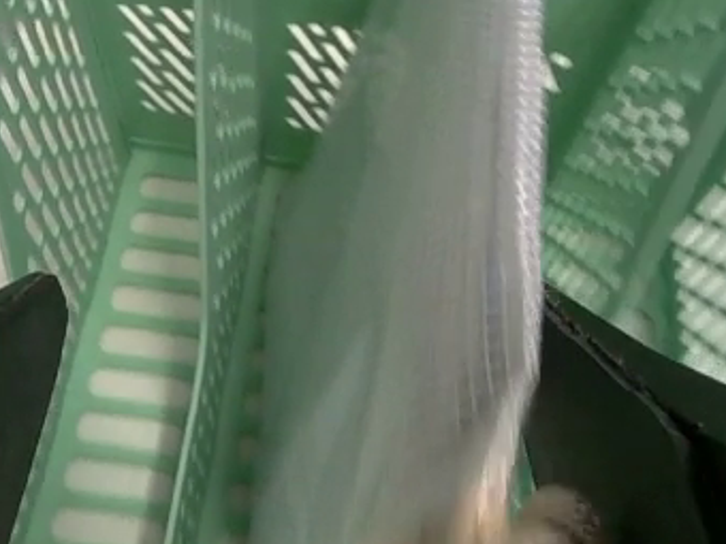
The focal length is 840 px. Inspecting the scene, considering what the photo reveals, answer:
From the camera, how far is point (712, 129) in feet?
0.87

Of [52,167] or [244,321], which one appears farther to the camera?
[244,321]

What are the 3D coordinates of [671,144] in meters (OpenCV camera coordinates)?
(0.106, -0.044, 0.289)

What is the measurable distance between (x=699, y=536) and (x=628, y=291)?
0.25 metres

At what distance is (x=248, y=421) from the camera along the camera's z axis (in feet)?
1.40

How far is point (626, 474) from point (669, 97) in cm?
23.0

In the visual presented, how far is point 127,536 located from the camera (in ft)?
1.32

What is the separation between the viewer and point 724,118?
0.858ft

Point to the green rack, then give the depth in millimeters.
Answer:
[97,1], 357 millimeters

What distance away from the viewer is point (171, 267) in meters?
0.46

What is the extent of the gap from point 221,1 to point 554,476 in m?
0.19

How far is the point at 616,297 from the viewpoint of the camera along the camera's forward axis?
0.34 m

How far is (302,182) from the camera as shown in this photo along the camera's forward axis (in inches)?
16.81

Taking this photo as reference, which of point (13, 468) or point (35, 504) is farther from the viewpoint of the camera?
point (35, 504)

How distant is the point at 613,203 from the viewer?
1.141 ft

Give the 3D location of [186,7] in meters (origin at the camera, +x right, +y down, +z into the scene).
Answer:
(-0.079, -0.119, 0.365)

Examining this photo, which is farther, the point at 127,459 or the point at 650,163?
the point at 127,459

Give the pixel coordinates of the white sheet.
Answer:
(425, 214)

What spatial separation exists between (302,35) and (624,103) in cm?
14.2
